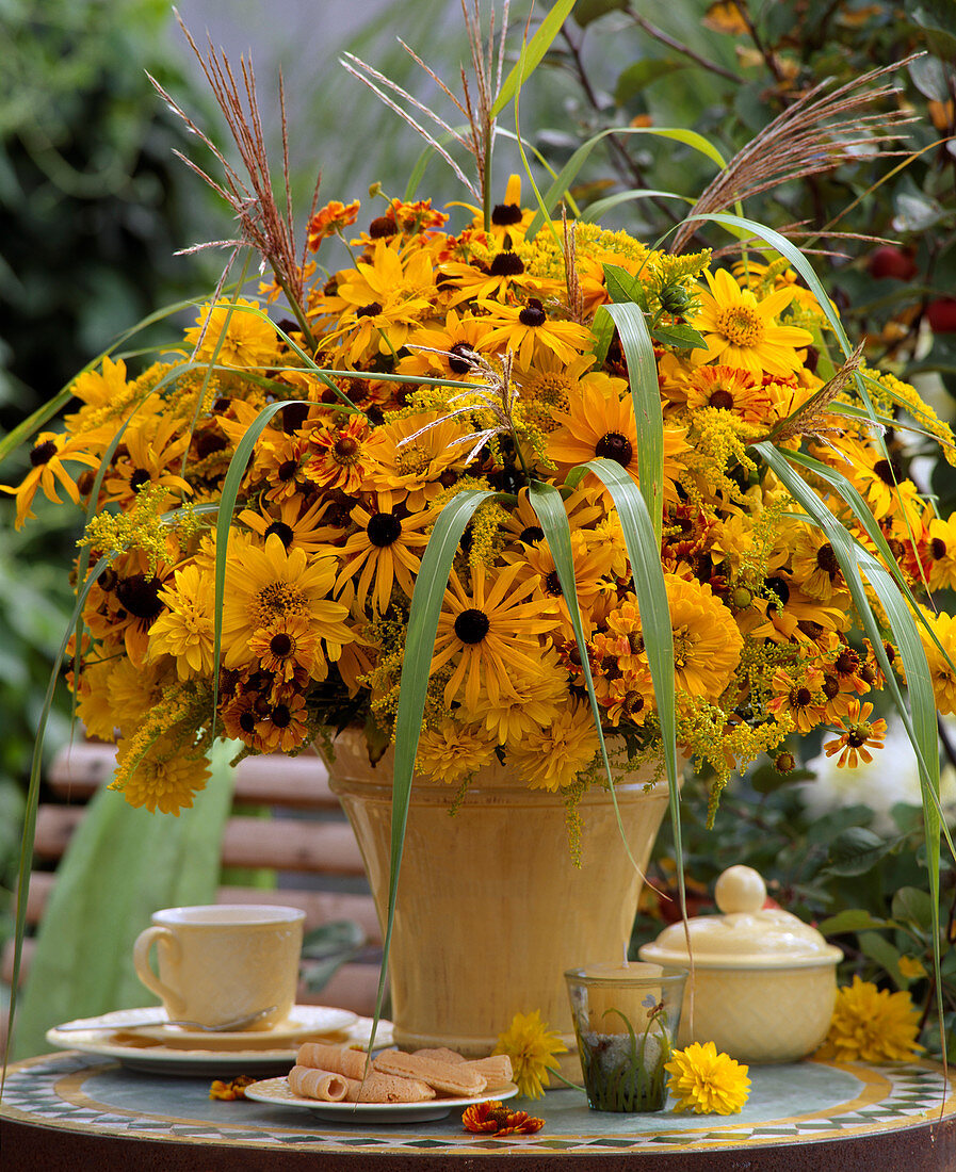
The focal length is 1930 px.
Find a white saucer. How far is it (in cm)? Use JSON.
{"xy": [209, 1057], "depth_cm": 124.4}
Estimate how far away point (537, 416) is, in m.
1.11
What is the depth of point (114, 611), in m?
1.15
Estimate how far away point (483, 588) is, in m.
1.05
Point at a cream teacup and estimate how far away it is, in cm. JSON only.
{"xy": [223, 961], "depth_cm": 128.4}
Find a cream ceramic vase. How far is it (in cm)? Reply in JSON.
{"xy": [496, 893], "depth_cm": 116.9}
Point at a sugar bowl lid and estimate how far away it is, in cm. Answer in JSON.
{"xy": [743, 932], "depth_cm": 127.3}
